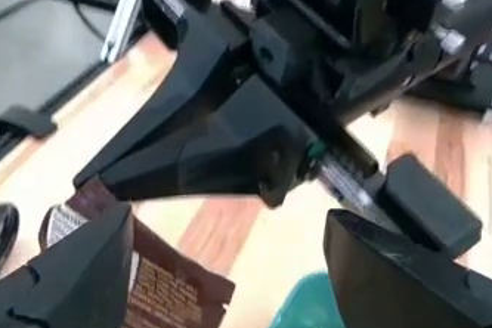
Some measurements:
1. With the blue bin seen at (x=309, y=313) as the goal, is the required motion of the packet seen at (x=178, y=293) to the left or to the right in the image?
right
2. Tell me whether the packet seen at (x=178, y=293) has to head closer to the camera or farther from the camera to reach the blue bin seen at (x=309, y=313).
farther
